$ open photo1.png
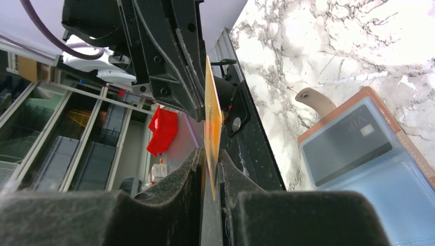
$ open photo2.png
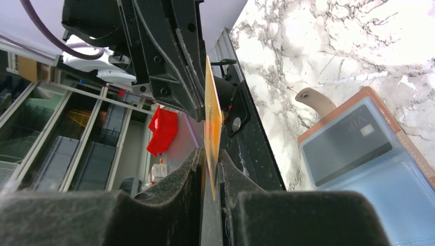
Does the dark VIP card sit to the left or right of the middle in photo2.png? Right.
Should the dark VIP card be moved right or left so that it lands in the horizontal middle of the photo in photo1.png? Left.
